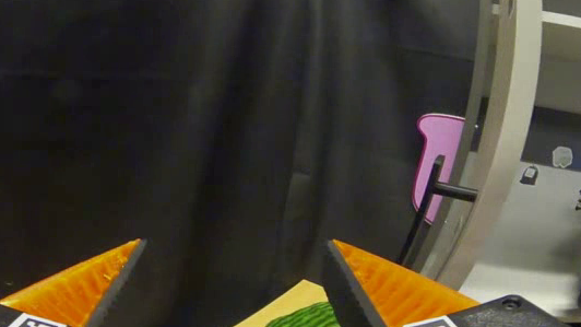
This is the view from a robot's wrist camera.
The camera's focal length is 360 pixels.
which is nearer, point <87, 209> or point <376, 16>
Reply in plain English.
Closer: point <87, 209>

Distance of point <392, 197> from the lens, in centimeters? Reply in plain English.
Somewhere near 105.1 cm.

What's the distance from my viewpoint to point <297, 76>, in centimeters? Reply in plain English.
99.8 cm, roughly.

